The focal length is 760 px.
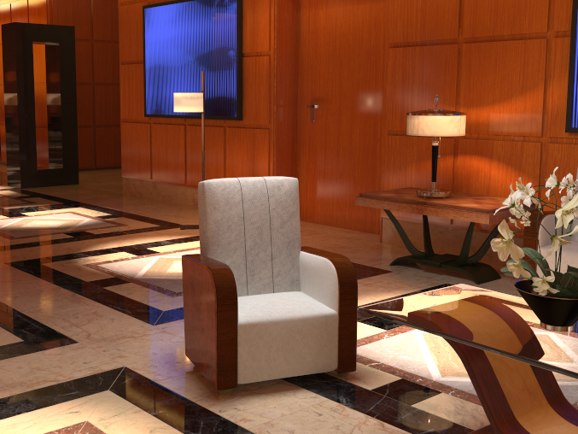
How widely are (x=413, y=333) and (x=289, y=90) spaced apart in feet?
14.5

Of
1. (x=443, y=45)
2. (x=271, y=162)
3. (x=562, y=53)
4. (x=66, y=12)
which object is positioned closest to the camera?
(x=562, y=53)

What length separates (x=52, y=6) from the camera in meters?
13.4

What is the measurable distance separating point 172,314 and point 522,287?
8.01 ft

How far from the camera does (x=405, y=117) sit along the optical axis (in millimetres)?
6947

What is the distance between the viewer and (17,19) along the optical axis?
14.3 m

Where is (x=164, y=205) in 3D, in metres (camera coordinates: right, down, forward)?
(-1.62, -0.15, 9.75)

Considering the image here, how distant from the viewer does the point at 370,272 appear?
20.0ft

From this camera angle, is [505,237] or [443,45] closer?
[505,237]

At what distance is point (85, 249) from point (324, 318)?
377 cm

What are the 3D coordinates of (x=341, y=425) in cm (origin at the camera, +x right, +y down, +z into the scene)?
(22, 89, 327)

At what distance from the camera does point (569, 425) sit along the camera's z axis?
309cm

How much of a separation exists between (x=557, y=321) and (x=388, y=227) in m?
4.33

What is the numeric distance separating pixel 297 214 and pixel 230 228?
1.31 ft

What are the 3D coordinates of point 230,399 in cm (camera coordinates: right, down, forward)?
(-27, 84, 351)

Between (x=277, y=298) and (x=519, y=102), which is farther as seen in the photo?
(x=519, y=102)

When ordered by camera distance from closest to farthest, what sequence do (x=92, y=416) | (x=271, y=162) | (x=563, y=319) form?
(x=563, y=319) → (x=92, y=416) → (x=271, y=162)

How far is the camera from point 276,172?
839 centimetres

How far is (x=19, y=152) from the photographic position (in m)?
11.3

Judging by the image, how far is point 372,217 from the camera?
785 cm

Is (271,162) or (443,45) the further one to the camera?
(271,162)

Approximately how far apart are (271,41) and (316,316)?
5.12 metres

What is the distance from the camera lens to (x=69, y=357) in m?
4.02
